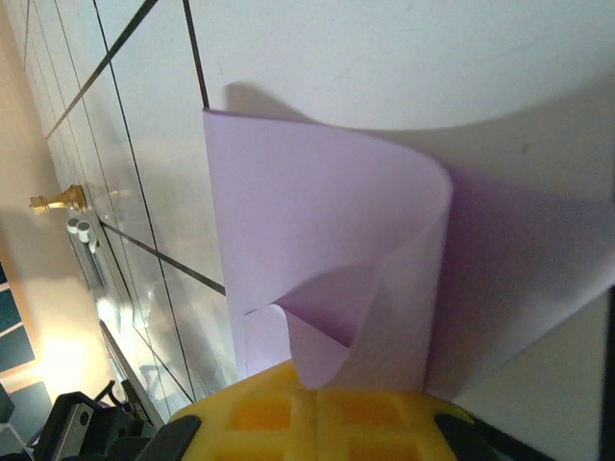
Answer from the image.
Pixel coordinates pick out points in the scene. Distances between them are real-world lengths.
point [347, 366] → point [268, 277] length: 1.5in
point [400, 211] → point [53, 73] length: 15.5in
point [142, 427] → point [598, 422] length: 9.2in
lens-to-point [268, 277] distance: 4.2in
